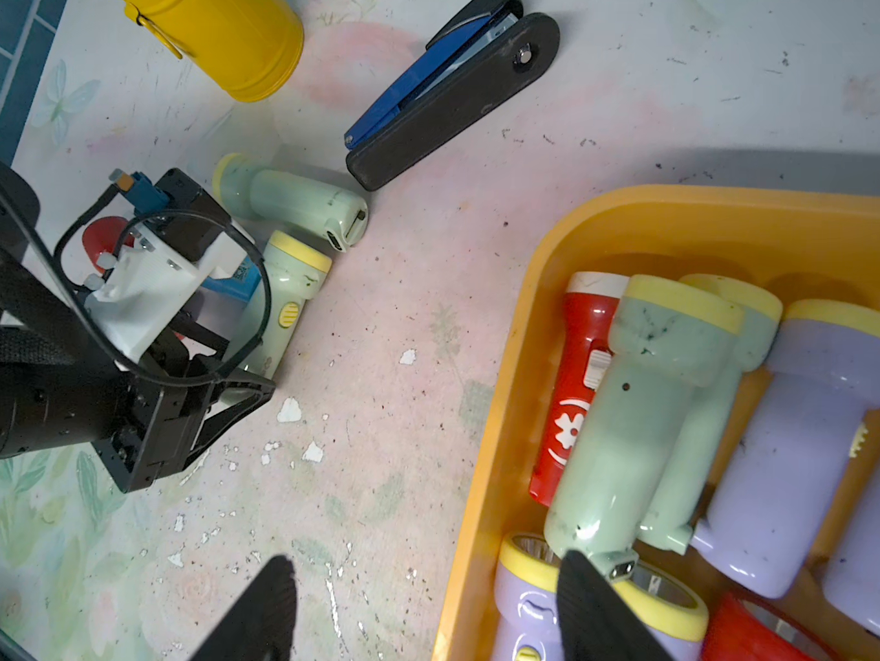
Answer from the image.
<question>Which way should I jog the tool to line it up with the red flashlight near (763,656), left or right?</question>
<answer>I'd say right.</answer>
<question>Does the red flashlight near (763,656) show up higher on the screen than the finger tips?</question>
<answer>No.</answer>
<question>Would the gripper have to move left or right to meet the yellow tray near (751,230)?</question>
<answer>right</answer>
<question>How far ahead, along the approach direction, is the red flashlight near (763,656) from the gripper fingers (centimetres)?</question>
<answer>3.7 cm along the approach axis.</answer>
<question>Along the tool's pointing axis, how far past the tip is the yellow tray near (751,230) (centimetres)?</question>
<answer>Something like 13.2 cm.</answer>
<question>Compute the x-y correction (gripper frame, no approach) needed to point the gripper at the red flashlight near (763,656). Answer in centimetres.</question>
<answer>It's 13.9 cm right and 10.1 cm down in the gripper's frame.</answer>
